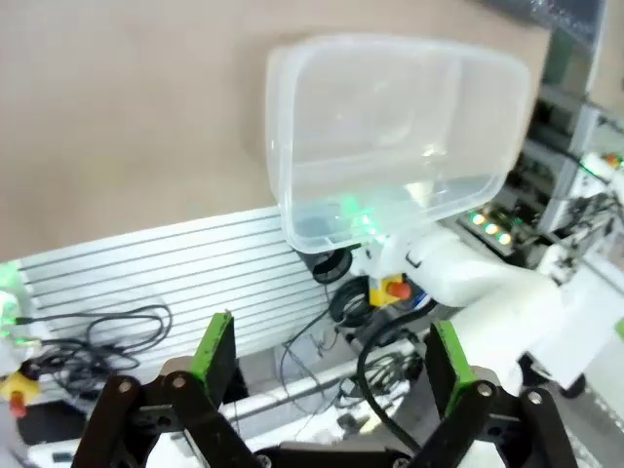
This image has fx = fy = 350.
Work out how far point (132, 197) is from the camera's viewpoint. Use meters. Answer in a sentence.

Point (132, 197) lies at roughly 0.334 metres from the camera.

For this photo, is point (306, 131) or point (53, 429) closer to the camera? Answer in a sentence.

Comparing how far point (306, 131) and point (53, 429) are from the camera, the nearer is point (306, 131).

How much more remote from the camera is point (553, 372) than point (370, 184)? Use meters. Answer in a sentence.

With point (370, 184) set to zero depth, point (553, 372) sits at 0.798 metres.

Distance between point (544, 109) and point (132, 197) please
Use meters. Answer in a sentence.

The distance of point (544, 109) from point (132, 197) is about 1.617 metres.

What's the distance between point (285, 98) and point (53, 429)? Use meters. Answer in a sentence.

The estimated distance from point (53, 429) to point (285, 98) is 0.847 metres.

Compute the depth of point (285, 98) in camera coordinates. Use meters. Answer in a sentence.

Looking through the camera, point (285, 98) is about 0.253 metres away.

